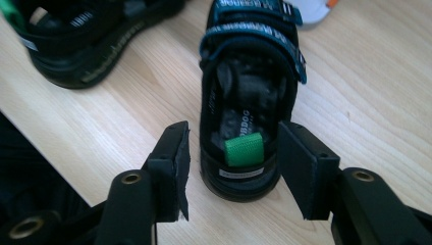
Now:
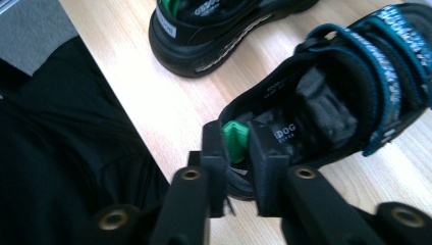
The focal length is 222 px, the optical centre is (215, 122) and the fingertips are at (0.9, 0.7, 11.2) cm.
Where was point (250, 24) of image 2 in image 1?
[126, 32]
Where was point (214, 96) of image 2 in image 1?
[108, 101]
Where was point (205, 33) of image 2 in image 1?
[68, 43]
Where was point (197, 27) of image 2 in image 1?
[52, 38]
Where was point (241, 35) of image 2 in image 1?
[121, 43]
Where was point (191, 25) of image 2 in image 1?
[45, 36]
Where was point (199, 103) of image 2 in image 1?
[96, 111]
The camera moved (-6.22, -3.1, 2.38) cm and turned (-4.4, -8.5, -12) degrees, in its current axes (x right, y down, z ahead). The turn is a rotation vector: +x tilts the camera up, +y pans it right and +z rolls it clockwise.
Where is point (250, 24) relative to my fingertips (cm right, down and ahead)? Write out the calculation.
Same point in image 1: (126, 32)
Lens distortion: small
With the camera's turn undone = (126, 32) rotated by (4.4, 8.5, 12) degrees = (182, 2)
Shift in x = 182 − 250 = -68 px
Pixels from centre = 182 − 215 = -33 px
Depth = (focal length × move right − pixels from centre × move ahead) ÷ shift = (222 × (-6.22) − (-33) × 2.38) ÷ (-68) = (-1380.84 − (-78.54)) ÷ (-68) = -1302.3 ÷ (-68) = 19.2 cm
Right of the camera = (x − centre x) × depth ÷ focal length = (250 − 215) × 19.2 ÷ 222 = 3.0 cm
Down from the camera = (y − centre y) × depth ÷ focal length = (24 − 122) × 19.2 ÷ 222 = -8.5 cm
Offset = (right, down, depth) − fingertips = (3.0, -8.5, 19.2) − (0.9, 0.7, 11.2) = (2.1, -9.2, 8.0) cm
Between the fingers? no
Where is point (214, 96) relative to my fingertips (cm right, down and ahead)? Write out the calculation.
Same point in image 1: (108, 101)
Lens distortion: small
With the camera's turn undone = (108, 101) rotated by (4.4, 8.5, 12) degrees = (153, 68)
Shift in x = 153 − 214 = -61 px
Pixels from centre = 153 − 215 = -62 px
Depth = (focal length × move right − pixels from centre × move ahead) ÷ shift = (222 × (-6.22) − (-62) × 2.38) ÷ (-61) = (-1380.84 − (-147.56)) ÷ (-61) = -1233.28 ÷ (-61) = 20.2 cm
Right of the camera = (x − centre x) × depth ÷ focal length = (214 − 215) × 20.2 ÷ 222 = -0.1 cm
Down from the camera = (y − centre y) × depth ÷ focal length = (96 − 122) × 20.2 ÷ 222 = -2.4 cm
Offset = (right, down, depth) − fingertips = (-0.1, -2.4, 20.2) − (0.9, 0.7, 11.2) = (-1.0, -3.1, 9.0) cm
Between the fingers? no
